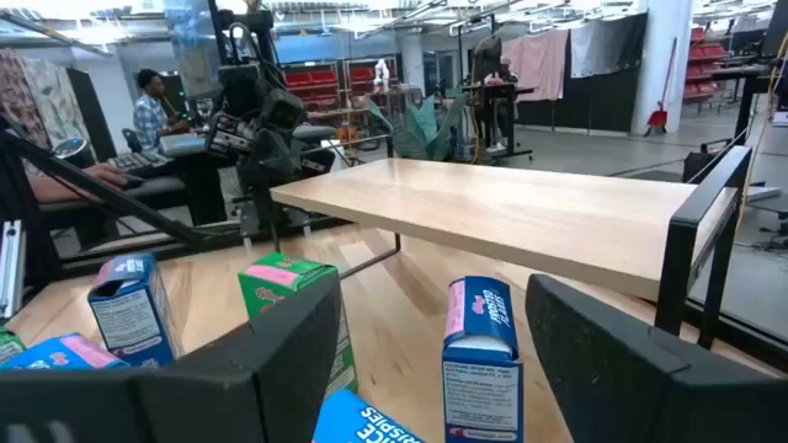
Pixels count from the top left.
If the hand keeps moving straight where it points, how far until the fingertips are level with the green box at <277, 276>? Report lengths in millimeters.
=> ~173 millimeters
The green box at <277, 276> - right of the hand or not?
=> Nope
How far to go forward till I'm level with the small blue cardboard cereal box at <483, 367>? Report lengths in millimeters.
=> ~72 millimeters
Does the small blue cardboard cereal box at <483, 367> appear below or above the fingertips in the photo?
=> Below
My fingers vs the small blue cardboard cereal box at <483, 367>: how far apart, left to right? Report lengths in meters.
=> Right 0.03 meters
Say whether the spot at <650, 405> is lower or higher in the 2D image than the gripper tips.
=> Lower
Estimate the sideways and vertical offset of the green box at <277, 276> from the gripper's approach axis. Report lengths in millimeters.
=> Left 101 millimeters, then down 88 millimeters
